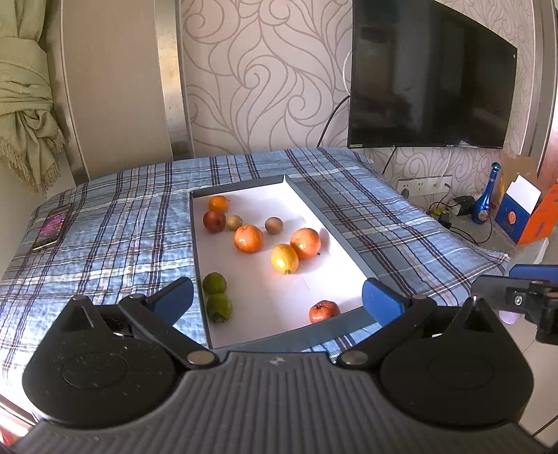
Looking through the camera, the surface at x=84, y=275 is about 31.7cm away.
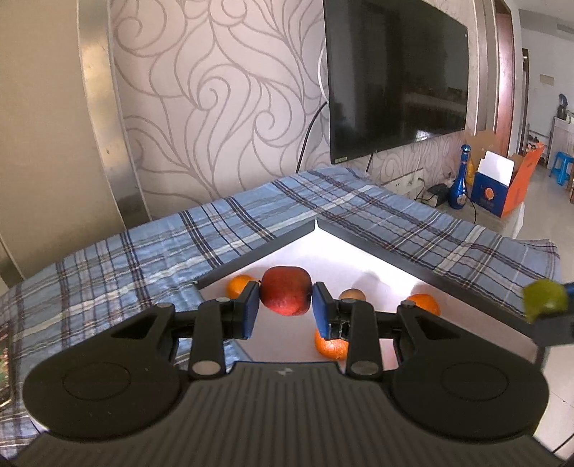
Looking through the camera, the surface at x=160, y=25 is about 38.2cm away.
